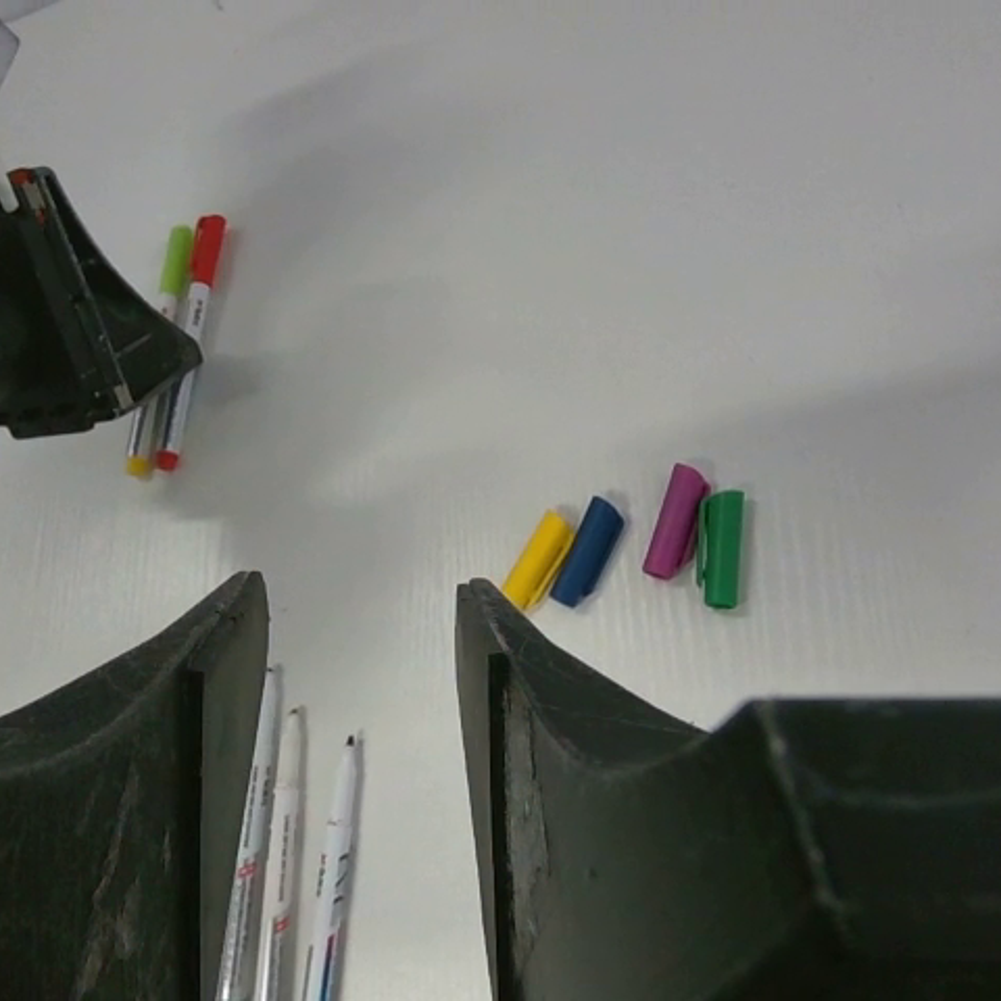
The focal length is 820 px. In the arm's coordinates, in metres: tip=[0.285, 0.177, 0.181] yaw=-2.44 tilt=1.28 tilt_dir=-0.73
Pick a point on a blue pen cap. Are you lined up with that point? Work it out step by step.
Blue pen cap: at (601, 526)
Spot straight below the gripper: (580, 695)
Error right in the image: about 0.013 m
Error up in the image: about 0.059 m
Image right, in the arm's axes = (cos(yaw), sin(yaw)) = (cos(-2.44), sin(-2.44)) = (-0.764, -0.645)
Image up, in the arm's axes = (-sin(yaw), cos(yaw)) = (0.645, -0.764)
Move = error right * image right + error up * image up = 0.013 * (-0.764, -0.645) + 0.059 * (0.645, -0.764) = (0.028, -0.053) m
Goal = tip + move = (0.285, 0.177) + (0.028, -0.053) = (0.313, 0.124) m
Distance to move = sqrt(0.028^2 + (-0.053)^2) = 0.060 m
Lined up (within 0.02 m)? 0.060 >= 0.02, so no
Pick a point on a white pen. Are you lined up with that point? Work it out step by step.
White pen: at (332, 874)
Spot straight below the gripper: (580, 695)
Error right in the image: about -0.096 m
Error up in the image: about -0.062 m
Image right, in the arm's axes = (cos(yaw), sin(yaw)) = (cos(-2.44), sin(-2.44)) = (-0.764, -0.645)
Image up, in the arm's axes = (-sin(yaw), cos(yaw)) = (0.645, -0.764)
Move = error right * image right + error up * image up = -0.096 * (-0.764, -0.645) + (-0.062) * (0.645, -0.764) = (0.033, 0.109) m
Goal = tip + move = (0.285, 0.177) + (0.033, 0.109) = (0.318, 0.286) m
Distance to move = sqrt(0.033^2 + 0.109^2) = 0.114 m
Lined up (within 0.02 m)? 0.114 >= 0.02, so no
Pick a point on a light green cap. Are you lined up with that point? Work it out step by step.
Light green cap: at (180, 238)
Spot straight below the gripper: (580, 695)
Error right in the image: about -0.193 m
Error up in the image: about 0.248 m
Image right, in the arm's axes = (cos(yaw), sin(yaw)) = (cos(-2.44), sin(-2.44)) = (-0.764, -0.645)
Image up, in the arm's axes = (-sin(yaw), cos(yaw)) = (0.645, -0.764)
Move = error right * image right + error up * image up = -0.193 * (-0.764, -0.645) + 0.248 * (0.645, -0.764) = (0.307, -0.065) m
Goal = tip + move = (0.285, 0.177) + (0.307, -0.065) = (0.592, 0.112) m
Distance to move = sqrt(0.307^2 + (-0.065)^2) = 0.314 m
Lined up (within 0.02 m)? 0.314 >= 0.02, so no
